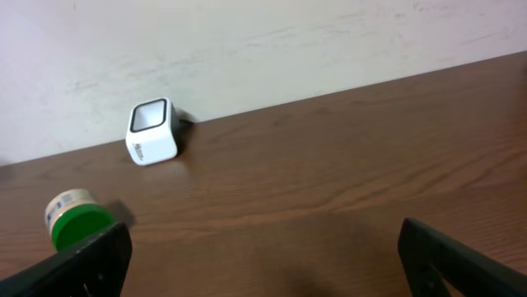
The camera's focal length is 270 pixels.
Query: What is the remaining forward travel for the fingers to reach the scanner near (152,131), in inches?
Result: 14.7 inches
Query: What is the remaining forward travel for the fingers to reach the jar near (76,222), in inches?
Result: 6.7 inches
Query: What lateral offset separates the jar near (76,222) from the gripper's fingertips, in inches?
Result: 8.5 inches left
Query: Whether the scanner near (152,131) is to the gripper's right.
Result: no
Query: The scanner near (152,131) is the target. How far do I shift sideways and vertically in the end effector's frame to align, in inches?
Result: 7.7 inches left, 4.0 inches down
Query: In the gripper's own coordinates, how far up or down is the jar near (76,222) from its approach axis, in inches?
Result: 5.4 inches down
